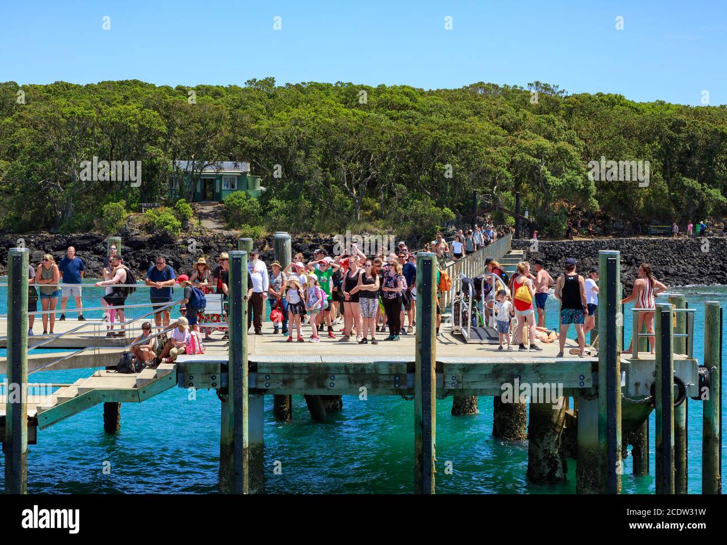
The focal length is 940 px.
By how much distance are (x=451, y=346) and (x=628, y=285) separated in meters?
48.5

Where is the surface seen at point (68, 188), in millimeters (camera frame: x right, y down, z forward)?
(-22881, -6484, 72695)

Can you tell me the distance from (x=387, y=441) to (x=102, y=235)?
52.9 meters

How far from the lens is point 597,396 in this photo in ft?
45.6

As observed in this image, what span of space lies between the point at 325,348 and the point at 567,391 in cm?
396

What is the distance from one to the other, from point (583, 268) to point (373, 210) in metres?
16.7

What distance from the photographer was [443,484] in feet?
58.7

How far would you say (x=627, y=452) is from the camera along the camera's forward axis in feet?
61.7

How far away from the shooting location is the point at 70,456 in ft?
64.9

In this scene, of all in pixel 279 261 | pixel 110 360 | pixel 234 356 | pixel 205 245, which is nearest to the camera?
pixel 234 356

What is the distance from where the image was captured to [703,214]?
244 feet

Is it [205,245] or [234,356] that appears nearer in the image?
[234,356]

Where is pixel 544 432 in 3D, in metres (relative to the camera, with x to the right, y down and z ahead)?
(3.21, 2.83, 16.56)

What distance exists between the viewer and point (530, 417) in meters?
16.5

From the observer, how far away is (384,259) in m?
18.0

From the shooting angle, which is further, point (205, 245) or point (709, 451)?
point (205, 245)

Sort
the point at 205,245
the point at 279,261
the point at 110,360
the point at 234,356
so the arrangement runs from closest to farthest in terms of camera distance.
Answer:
the point at 234,356 < the point at 110,360 < the point at 279,261 < the point at 205,245

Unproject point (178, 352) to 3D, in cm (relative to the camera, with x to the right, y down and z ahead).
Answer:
(-287, 124, 1452)

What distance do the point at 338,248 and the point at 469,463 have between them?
3429 cm

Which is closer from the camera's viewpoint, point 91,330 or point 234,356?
point 234,356

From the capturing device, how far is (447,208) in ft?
226

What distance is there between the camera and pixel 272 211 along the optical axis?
70690 mm

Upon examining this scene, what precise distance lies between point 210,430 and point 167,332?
7.59m
